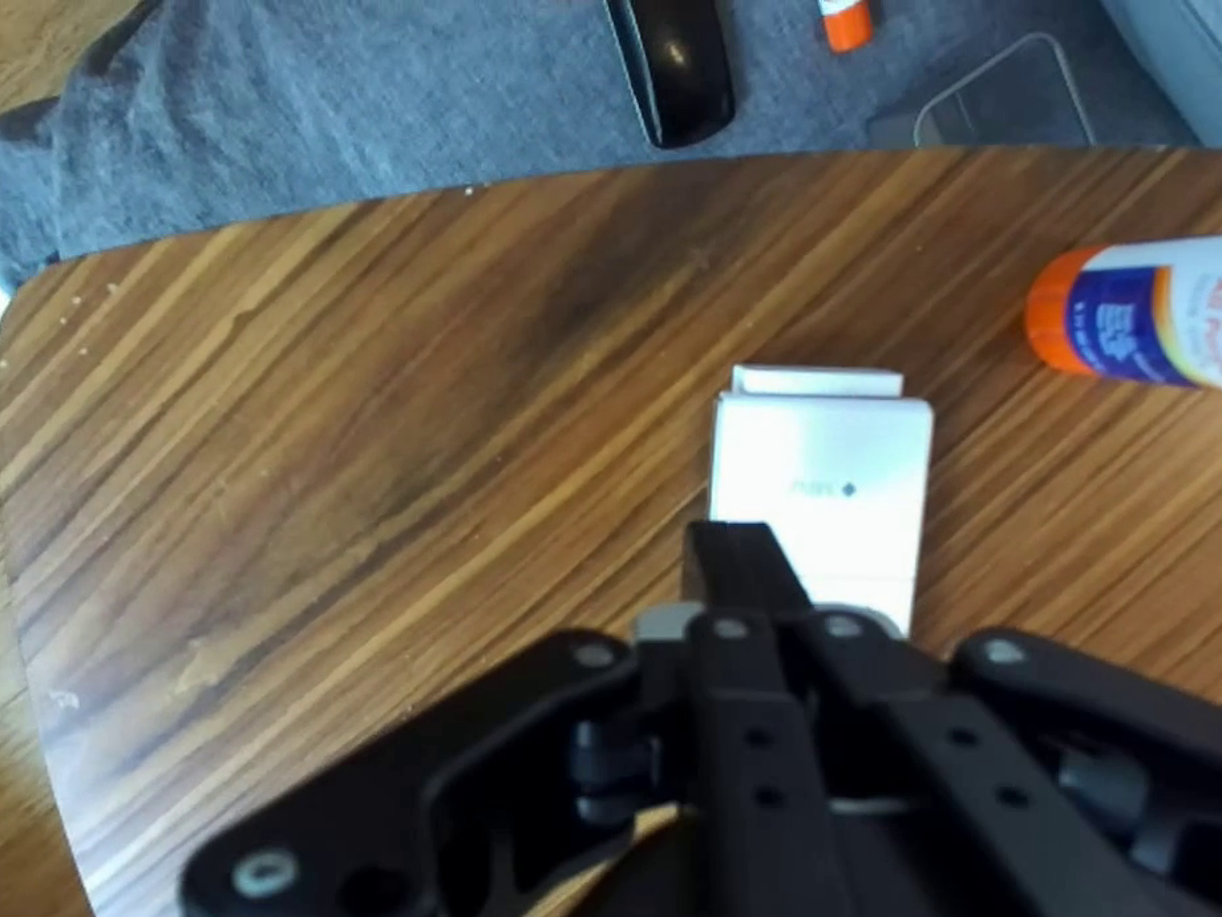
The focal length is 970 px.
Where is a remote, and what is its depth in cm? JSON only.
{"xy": [828, 467], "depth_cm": 19.6}
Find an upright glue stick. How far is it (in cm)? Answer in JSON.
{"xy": [1200, 314], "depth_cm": 15.3}
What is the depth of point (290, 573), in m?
0.219
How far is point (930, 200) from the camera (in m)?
0.205
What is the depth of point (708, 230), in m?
0.206
